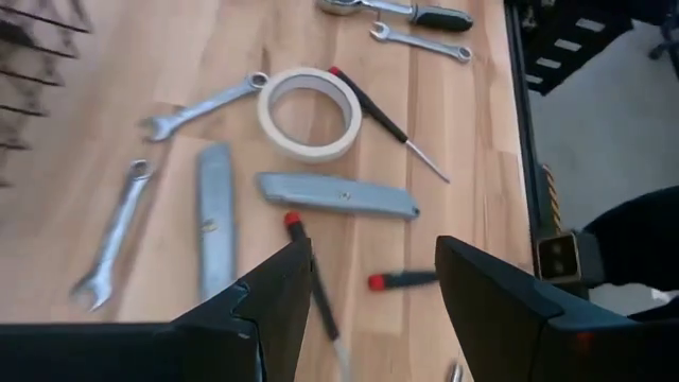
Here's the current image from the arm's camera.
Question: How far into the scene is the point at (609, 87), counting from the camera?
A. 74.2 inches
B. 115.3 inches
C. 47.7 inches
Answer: A.

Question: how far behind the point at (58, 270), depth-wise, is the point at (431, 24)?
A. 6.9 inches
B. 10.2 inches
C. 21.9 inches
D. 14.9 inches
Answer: A.

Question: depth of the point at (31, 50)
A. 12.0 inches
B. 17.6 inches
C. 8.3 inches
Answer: A.

